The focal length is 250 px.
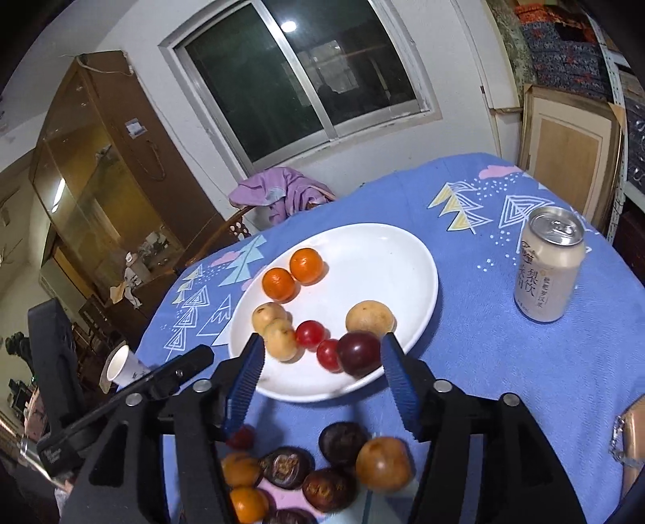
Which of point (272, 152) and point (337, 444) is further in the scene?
point (272, 152)

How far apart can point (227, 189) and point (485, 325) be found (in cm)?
145.6

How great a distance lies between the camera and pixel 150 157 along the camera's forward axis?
92.6 cm

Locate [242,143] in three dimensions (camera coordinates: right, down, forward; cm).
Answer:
(-49.2, -79.3, 128.9)

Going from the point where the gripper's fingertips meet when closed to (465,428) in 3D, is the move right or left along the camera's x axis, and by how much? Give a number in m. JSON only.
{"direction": "right", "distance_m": 0.041}

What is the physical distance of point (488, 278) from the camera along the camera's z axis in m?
0.229

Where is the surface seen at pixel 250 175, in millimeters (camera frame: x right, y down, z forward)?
(-453, -617, 1405)

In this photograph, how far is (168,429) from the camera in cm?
6.2

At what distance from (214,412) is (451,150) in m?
1.406

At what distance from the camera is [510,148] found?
0.957 metres

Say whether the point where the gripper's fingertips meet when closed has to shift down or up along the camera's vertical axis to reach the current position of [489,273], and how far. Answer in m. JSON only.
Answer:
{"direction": "up", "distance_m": 0.038}

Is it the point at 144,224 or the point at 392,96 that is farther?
the point at 144,224

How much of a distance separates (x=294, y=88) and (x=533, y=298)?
1.399m

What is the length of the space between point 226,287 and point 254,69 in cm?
128.0

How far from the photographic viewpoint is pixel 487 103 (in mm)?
833

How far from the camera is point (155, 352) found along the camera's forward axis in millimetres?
414

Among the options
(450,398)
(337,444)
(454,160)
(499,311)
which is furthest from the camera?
(454,160)

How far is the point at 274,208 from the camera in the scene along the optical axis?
106.0cm

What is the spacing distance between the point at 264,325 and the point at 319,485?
182 mm

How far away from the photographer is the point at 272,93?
1082mm

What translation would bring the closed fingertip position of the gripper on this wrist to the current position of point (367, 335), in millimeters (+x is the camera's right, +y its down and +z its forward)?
(33, 12, 63)

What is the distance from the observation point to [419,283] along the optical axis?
24.9 cm

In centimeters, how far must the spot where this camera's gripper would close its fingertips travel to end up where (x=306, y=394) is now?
9.8

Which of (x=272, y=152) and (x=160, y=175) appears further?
(x=272, y=152)

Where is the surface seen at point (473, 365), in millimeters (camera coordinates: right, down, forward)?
(129, 78, 176)

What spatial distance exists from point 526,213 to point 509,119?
1192 millimetres

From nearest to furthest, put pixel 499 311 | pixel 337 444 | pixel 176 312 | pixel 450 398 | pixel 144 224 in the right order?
1. pixel 450 398
2. pixel 337 444
3. pixel 499 311
4. pixel 176 312
5. pixel 144 224
